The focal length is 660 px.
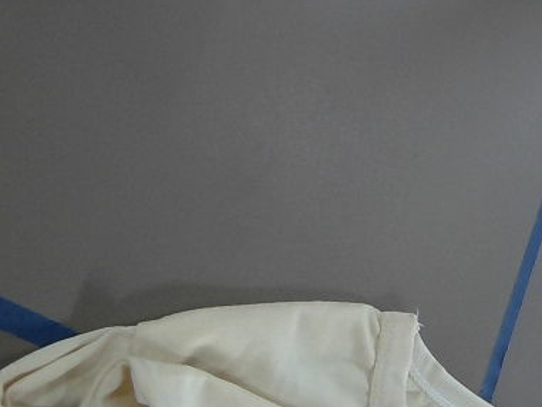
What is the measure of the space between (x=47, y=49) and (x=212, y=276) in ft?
0.361

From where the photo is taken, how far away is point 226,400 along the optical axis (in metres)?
0.272

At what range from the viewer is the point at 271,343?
0.932 feet

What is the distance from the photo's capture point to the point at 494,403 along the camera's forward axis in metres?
0.355

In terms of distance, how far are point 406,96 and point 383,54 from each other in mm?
24

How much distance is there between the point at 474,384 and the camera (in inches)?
13.72

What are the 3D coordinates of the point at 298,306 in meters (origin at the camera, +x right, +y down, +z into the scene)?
(0.012, 0.044, 0.290)

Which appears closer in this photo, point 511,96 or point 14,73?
point 14,73

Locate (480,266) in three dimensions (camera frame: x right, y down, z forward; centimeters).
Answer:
(11.3, 3.4, 35.2)

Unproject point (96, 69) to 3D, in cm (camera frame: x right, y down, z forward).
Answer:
(-6.7, -5.2, 25.8)

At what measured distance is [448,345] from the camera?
341 millimetres

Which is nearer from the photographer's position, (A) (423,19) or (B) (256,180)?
(B) (256,180)

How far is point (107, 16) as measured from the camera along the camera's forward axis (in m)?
0.260

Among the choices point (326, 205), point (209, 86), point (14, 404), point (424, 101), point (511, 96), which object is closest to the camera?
point (14, 404)

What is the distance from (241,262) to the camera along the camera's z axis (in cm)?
28.7

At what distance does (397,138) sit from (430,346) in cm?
10.6

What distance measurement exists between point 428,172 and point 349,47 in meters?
0.077

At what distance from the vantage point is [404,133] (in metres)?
0.329

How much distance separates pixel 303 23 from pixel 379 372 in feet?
0.535

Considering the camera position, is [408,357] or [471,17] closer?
[408,357]

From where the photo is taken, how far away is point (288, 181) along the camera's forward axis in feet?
0.975

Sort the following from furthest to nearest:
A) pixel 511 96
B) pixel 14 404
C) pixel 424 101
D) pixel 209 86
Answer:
pixel 511 96, pixel 424 101, pixel 209 86, pixel 14 404

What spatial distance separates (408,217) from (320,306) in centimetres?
7.1
